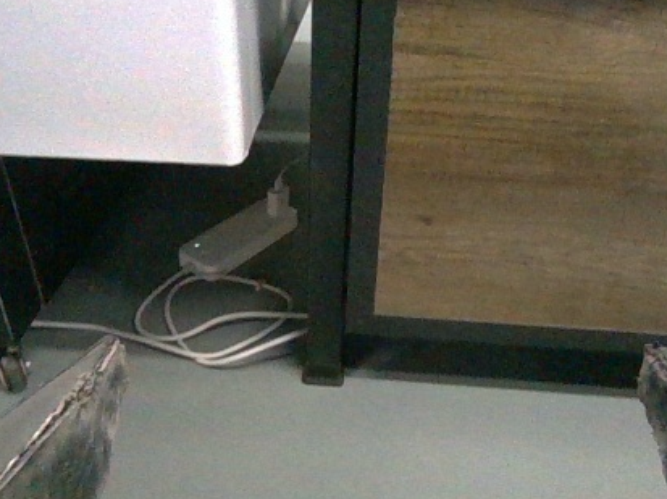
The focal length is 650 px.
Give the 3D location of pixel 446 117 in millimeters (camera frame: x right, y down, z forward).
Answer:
(104, -122, 591)

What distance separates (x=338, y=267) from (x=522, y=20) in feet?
1.016

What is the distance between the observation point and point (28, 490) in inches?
2.90

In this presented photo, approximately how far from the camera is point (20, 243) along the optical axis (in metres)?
0.779

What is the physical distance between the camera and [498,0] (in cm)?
53.1

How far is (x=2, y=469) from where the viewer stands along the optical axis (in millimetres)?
70

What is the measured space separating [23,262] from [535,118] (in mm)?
619

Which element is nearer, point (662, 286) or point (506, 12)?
point (506, 12)

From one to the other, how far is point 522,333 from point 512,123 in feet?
0.838

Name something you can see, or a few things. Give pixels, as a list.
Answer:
- white cable (215, 320)

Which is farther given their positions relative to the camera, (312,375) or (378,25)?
(312,375)

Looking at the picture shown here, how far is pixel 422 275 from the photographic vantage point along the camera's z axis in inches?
27.28

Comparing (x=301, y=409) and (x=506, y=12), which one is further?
(x=301, y=409)

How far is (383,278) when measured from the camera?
0.699m

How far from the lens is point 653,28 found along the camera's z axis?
53.3 cm

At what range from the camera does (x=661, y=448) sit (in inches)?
3.80

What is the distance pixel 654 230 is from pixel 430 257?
8.77 inches

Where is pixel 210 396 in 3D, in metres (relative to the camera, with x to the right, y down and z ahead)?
(-0.152, 0.181, 0.799)
